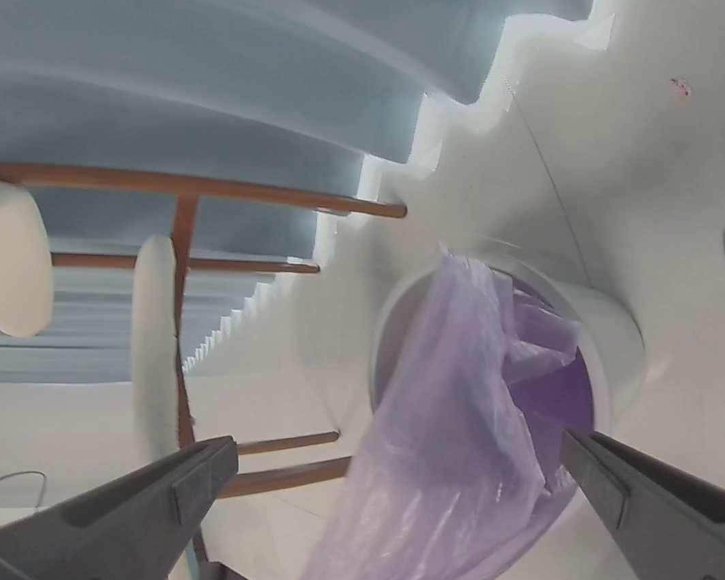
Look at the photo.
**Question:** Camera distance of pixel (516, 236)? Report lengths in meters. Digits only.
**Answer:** 0.533

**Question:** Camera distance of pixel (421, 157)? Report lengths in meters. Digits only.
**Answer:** 0.704

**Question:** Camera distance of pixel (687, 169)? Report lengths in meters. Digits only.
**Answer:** 0.317

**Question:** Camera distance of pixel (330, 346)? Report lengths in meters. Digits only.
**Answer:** 0.918

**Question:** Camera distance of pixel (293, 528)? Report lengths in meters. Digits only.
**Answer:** 1.056

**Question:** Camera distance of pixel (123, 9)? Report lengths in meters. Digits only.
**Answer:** 0.311

